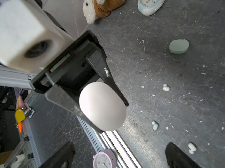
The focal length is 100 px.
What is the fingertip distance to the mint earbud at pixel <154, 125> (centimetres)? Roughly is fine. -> 28
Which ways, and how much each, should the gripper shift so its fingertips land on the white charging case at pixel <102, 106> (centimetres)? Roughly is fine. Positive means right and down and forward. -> -2, -2, 3
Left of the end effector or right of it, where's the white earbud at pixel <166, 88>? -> right
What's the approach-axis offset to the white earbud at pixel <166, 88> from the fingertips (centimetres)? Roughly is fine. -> 25
